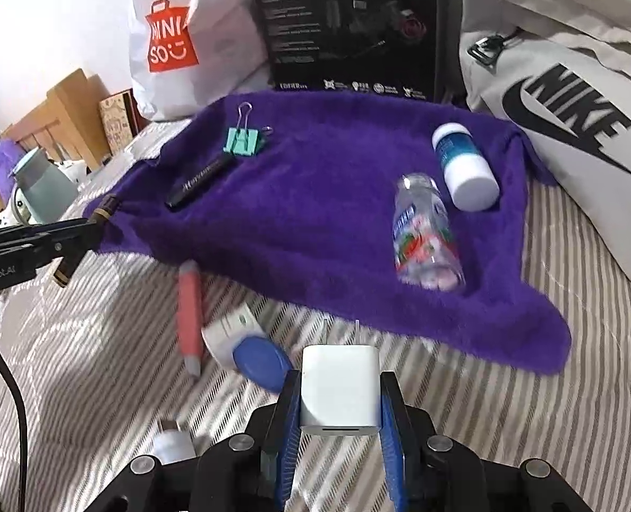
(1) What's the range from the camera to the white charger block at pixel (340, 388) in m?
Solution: 0.10 m from the camera.
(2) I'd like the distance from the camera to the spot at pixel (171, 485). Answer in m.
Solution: About 0.06 m.
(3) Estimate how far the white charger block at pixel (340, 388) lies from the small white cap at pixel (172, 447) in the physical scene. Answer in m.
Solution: Roughly 0.11 m.
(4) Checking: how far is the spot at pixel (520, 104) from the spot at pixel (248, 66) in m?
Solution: Somewhere around 0.33 m.
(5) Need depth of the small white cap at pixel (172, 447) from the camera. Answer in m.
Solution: Its depth is about 0.14 m.
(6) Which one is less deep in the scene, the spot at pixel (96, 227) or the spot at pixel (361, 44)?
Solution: The spot at pixel (96, 227) is in front.
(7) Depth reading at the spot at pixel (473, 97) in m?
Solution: About 0.28 m.
